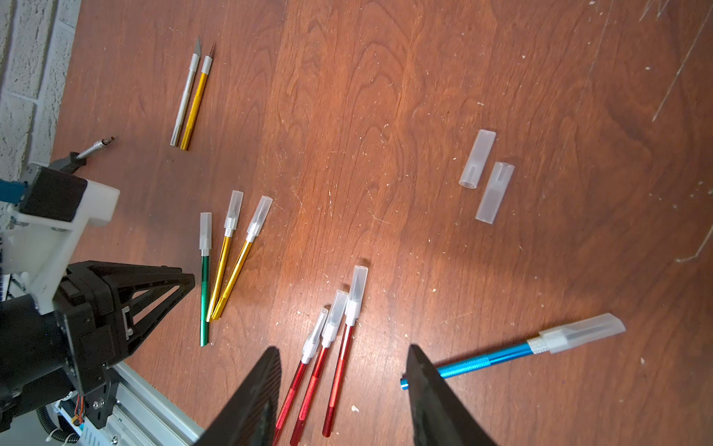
**Question:** does the gripper need to shift left to line up with the capped blue knife @ column 490, row 357
Return JSON.
**Answer:** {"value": false}

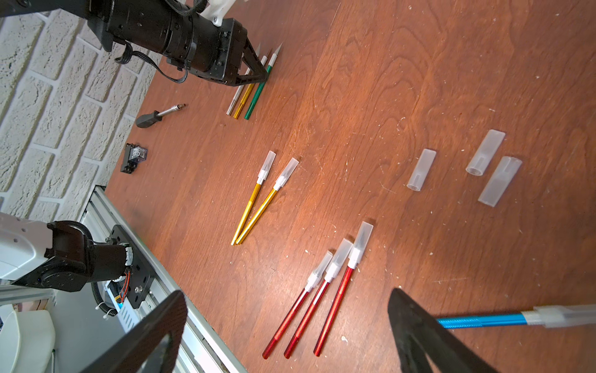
**Question:** does the gripper need to shift left to line up with the blue knife @ column 483, row 320
Return JSON.
**Answer:** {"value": false}

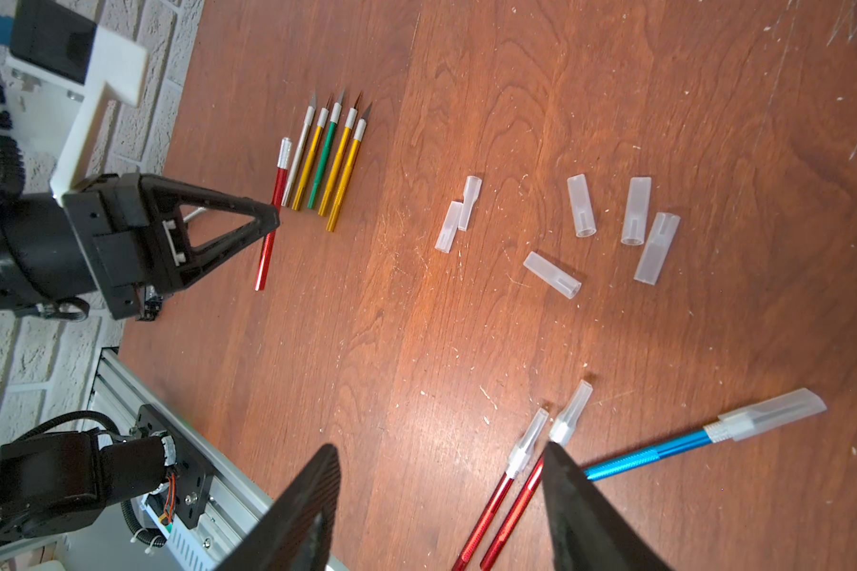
**Question:** does the gripper need to shift left to line up with the blue knife @ column 653, row 457
Return JSON.
**Answer:** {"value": false}

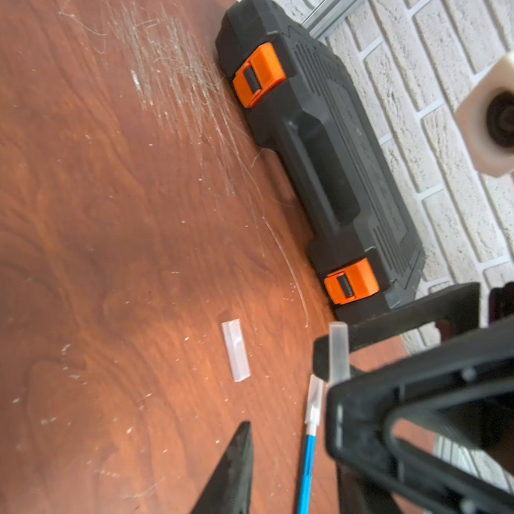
**Question:** does the gripper need to shift left to line up with the case @ column 319, row 146
Return JSON.
**Answer:** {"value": false}

